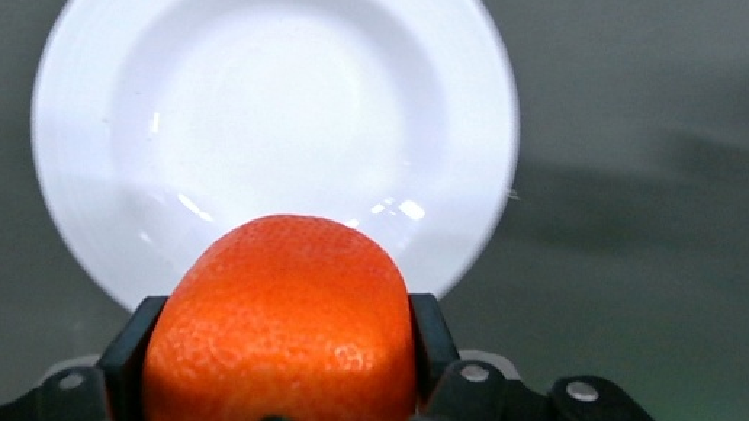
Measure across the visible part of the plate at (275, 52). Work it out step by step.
Actual size ≈ 23.8 cm
Edges: (32, 107), (512, 87)
Size in pixels = √((512 - 32)² + (107 - 87)²) = 480 px
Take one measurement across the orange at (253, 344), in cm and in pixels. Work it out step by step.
Actual size ≈ 5.9 cm
Edges: (150, 344), (411, 344)
Size in pixels = 411 - 150 = 261 px
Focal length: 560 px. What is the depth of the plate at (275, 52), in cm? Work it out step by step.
Depth = focal length · actual size / size in pixels = 560 · 23.8 / 480 = 27.8 cm
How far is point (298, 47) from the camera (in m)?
0.283
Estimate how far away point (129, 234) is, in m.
0.296
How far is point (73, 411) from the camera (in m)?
0.103
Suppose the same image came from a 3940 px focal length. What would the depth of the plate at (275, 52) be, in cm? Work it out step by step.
Depth = focal length · actual size / size in pixels = 3940 · 23.8 / 480 = 195.4 cm
